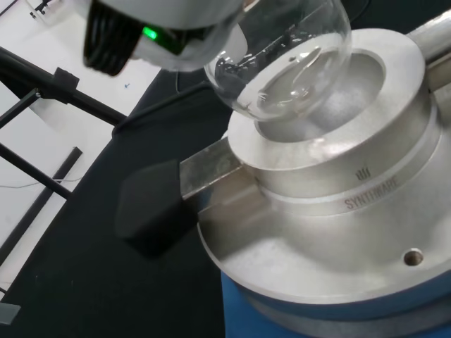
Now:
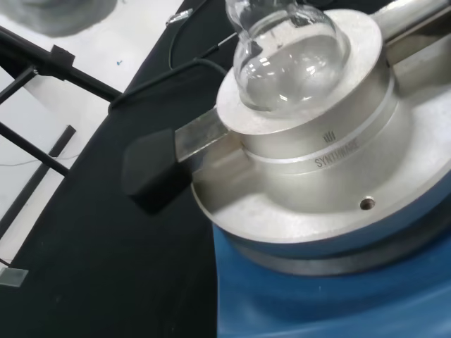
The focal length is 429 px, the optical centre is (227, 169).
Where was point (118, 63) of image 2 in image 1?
[125, 86]
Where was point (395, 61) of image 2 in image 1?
[437, 86]
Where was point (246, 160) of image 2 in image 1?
[261, 198]
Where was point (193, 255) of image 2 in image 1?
[198, 297]
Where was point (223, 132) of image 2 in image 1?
[234, 165]
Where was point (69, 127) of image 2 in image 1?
[75, 148]
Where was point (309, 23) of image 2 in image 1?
moved
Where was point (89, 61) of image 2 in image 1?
[96, 84]
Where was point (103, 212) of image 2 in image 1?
[101, 244]
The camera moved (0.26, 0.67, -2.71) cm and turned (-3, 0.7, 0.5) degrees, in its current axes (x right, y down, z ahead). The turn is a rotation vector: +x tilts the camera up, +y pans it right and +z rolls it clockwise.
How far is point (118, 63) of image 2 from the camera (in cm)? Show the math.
In image 1: (125, 86)
Lens distortion: small
Without the rotation = (125, 86) rotated by (3, -0.7, -0.5) degrees = (117, 63)
Shift in x = 117 − 118 = -1 px, too small to triangulate
Estimated depth ≈ 277.1 cm
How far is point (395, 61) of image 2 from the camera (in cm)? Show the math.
In image 1: (437, 86)
Lens distortion: small
Without the rotation = (437, 86) rotated by (3, -0.7, -0.5) degrees = (432, 61)
Shift in x = 432 − 395 = 37 px
Pixels from centre = 432 − 227 = 205 px
Depth = (focal length × move right − pixels from centre × move ahead) / shift = (429 × 0.26 − 205 × (-2.71)) / 37 = (111.54 − (-555.55)) / 37 = 667.09 / 37 = 18.0 cm
